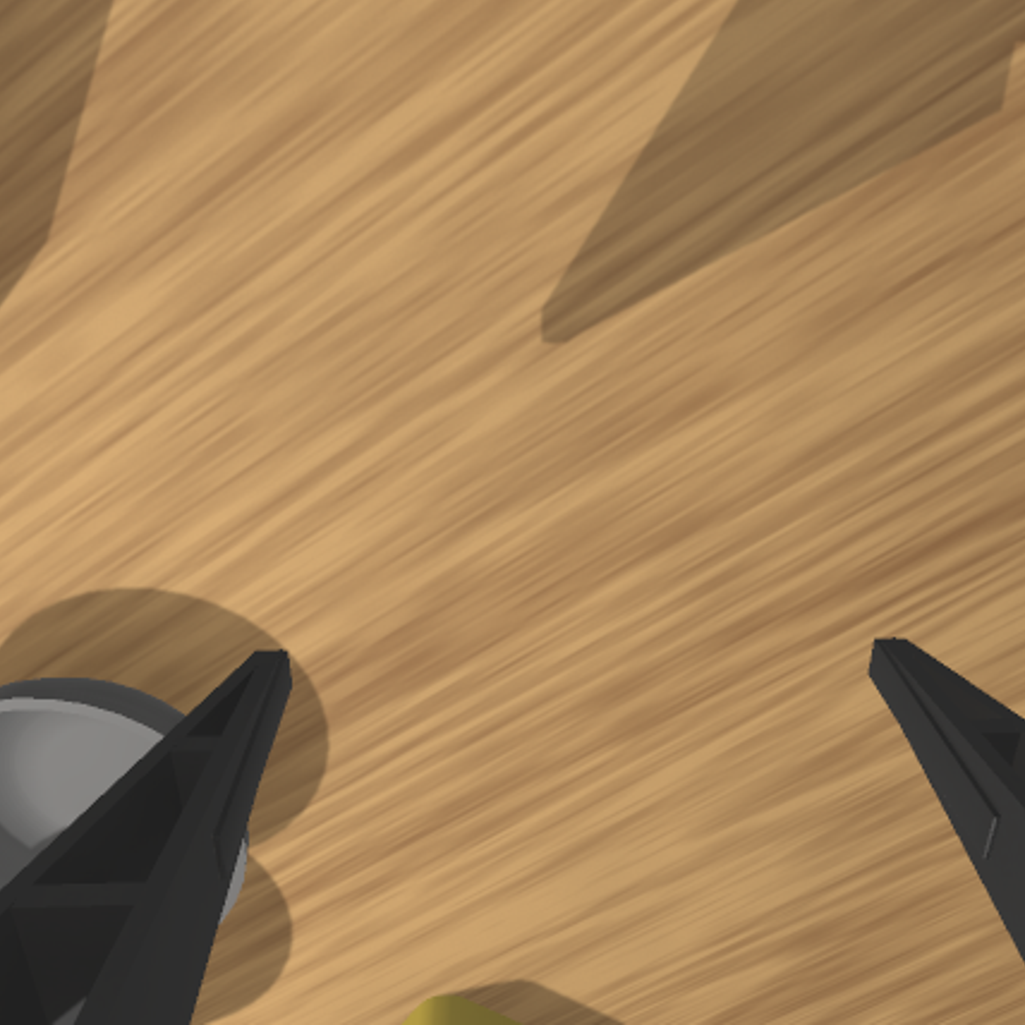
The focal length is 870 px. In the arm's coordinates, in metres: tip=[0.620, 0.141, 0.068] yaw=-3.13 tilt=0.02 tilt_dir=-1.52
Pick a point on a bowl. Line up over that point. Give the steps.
Bowl: pixel (8, 786)
Spot straight below the gripper: (555, 474)
Offset right in the image ≈ -0.142 m
Offset up in the image ≈ -0.085 m
Image right, in the arm's axes = (cos(yaw), sin(yaw)) = (cos(-3.13), sin(-3.13)) = (-1.000, -0.012)
Image up, in the arm's axes = (-sin(yaw), cos(yaw)) = (0.012, -1.000)
Move = offset right · image right + offset up · image up = -0.142 · (-1.000, -0.012) + (-0.085) · (0.012, -1.000) = (0.141, 0.087) m
Target = tip + move = (0.620, 0.141) + (0.141, 0.087) = (0.761, 0.228) m
Distance to move = √(0.141² + 0.087²) = 0.166 m
Already lined up (within 0.02 m)? 0.166 ≥ 0.02, so no
